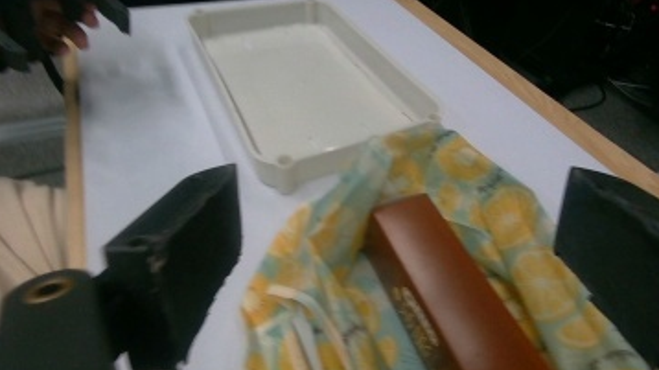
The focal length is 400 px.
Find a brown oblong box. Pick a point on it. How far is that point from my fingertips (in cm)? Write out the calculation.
Where the fingertips would meet: at (389, 199), depth ≈ 11.2 cm
Brown oblong box: at (479, 354), depth ≈ 22.3 cm
Forward = object depth - fingertip depth = 22.3 - 11.2 = 11.1 cm
Right of the fingertips ≈ 6.0 cm
Down from the fingertips ≈ 9.5 cm
Distance = √(forward² + right² + down²) = √(11.1² + 6.0² + 9.5²) = 15.8 cm
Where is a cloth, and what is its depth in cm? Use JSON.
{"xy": [354, 343], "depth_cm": 20.2}
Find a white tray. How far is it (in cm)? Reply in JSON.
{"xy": [317, 92], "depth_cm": 48.6}
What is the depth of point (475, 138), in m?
0.453
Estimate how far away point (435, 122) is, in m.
0.400
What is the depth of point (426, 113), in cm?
44.4
